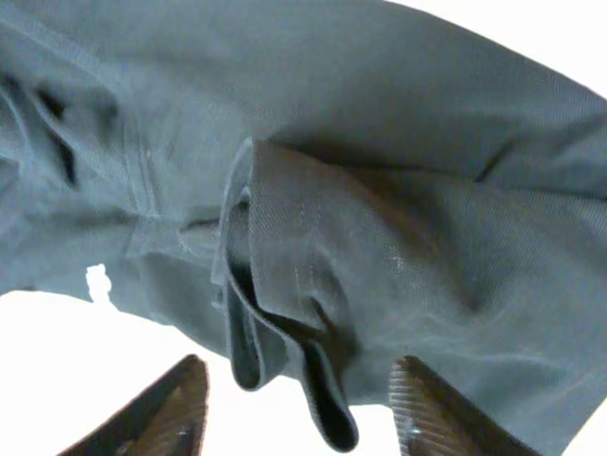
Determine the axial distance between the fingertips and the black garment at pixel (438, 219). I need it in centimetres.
It's 5.5 cm.

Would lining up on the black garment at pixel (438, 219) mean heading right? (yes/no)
yes

